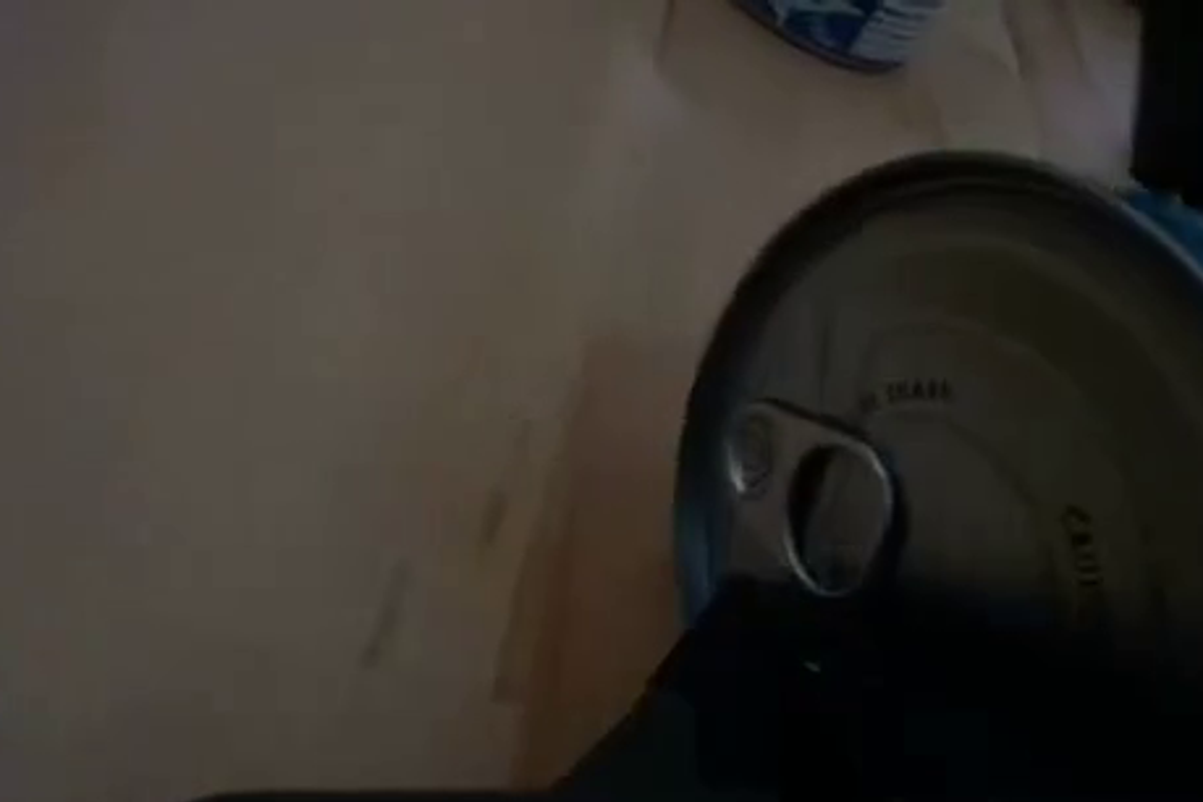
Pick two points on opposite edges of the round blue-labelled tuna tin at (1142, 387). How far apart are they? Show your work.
True span ≈ 4.1 cm
Endpoints: (1062, 655), (1195, 213)
Apparent span = sqrt((1195 - 1062)^2 + (655 - 213)^2) = 462 px
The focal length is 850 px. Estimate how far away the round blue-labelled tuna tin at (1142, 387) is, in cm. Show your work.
Depth = focal length * true span / apparent span = 850 * 4.1 / 462 = 7.5 cm
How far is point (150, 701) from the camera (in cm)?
9.1
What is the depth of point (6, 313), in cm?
10.7
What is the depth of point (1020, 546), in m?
0.083
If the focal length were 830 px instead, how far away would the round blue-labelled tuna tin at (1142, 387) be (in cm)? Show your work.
Depth = focal length * true span / apparent span = 830 * 4.1 / 462 = 7.4 cm
